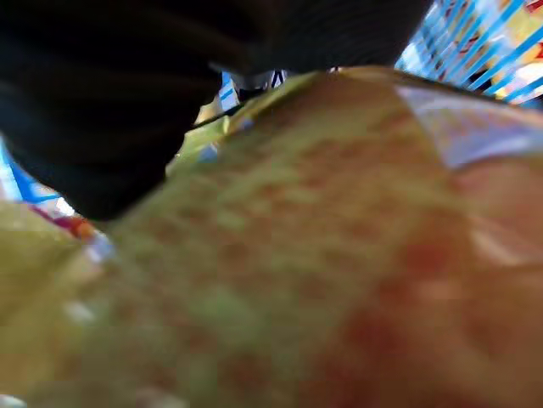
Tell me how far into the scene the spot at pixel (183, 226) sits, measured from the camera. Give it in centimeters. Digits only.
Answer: 6.8
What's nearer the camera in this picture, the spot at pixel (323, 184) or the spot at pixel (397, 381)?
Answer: spot at pixel (397, 381)
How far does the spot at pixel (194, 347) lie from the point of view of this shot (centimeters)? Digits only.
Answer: 5.0
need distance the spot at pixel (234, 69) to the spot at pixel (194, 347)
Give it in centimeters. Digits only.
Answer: 6.5
